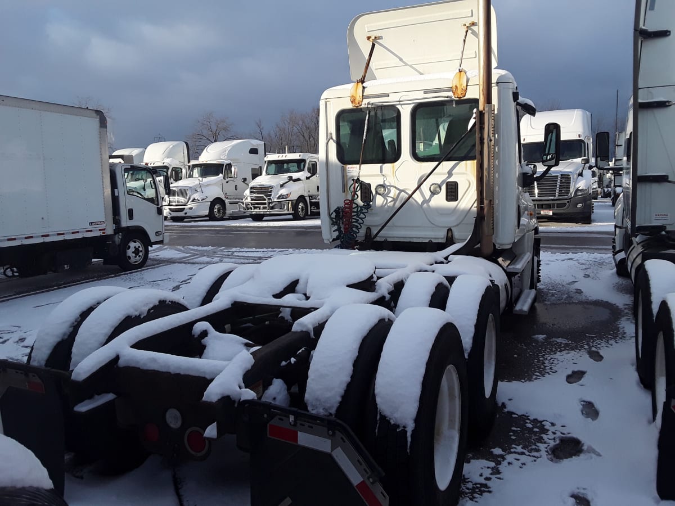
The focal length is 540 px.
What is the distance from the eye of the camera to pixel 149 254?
14508 mm

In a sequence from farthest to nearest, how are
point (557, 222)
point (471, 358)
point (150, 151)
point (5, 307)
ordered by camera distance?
1. point (150, 151)
2. point (557, 222)
3. point (5, 307)
4. point (471, 358)

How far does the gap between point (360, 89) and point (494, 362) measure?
3.28 metres

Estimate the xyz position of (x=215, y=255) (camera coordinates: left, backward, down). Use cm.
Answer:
(297, -1319, 6)

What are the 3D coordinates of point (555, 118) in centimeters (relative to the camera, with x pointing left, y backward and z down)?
(-710, -1769, -439)

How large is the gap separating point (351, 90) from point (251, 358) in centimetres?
410

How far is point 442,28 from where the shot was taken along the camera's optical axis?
5914 millimetres

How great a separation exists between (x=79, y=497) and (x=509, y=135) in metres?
4.74

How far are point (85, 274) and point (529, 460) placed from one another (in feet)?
34.3

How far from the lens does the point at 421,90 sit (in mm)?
5656

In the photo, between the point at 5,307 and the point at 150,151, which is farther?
the point at 150,151

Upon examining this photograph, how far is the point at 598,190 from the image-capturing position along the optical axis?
95.0 ft

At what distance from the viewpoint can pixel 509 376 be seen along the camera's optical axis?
15.9 ft

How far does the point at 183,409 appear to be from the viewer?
8.51 ft

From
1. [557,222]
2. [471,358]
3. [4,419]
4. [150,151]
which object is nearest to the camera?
[4,419]

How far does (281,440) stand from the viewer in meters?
2.25

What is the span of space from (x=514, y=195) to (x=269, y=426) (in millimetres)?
4131

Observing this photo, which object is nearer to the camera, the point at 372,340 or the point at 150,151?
the point at 372,340

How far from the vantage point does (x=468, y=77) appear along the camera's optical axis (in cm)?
548

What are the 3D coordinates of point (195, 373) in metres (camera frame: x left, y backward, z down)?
(0.66, -2.54, 0.56)

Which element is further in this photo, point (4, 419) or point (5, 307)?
point (5, 307)

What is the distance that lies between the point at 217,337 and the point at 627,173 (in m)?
6.00

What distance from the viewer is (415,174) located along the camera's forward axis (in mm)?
5859
